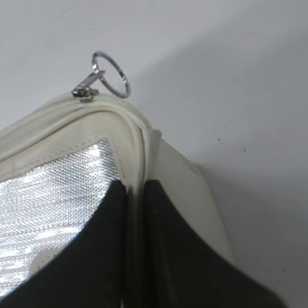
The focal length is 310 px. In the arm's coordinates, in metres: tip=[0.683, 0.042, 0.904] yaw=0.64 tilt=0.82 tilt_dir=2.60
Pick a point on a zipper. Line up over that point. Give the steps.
Zipper: pixel (101, 77)
Where the gripper would land: (194, 225)
Offset right in the image ≈ -0.081 m
Offset up in the image ≈ 0.140 m
Image right, in the arm's axes = (cos(yaw), sin(yaw)) = (cos(0.64), sin(0.64)) = (0.802, 0.597)
Image up, in the arm's axes = (-sin(yaw), cos(yaw)) = (-0.597, 0.802)
Move = offset right × image right + offset up × image up = -0.081 × (0.802, 0.597) + 0.140 × (-0.597, 0.802) = (-0.149, 0.064) m
Target = tip + move = (0.683, 0.042) + (-0.149, 0.064) = (0.534, 0.106) m
Distance to move = √((-0.149)² + 0.064²) = 0.162 m
Lined up before the move (within 0.02 m)? 0.162 ≥ 0.02, so no
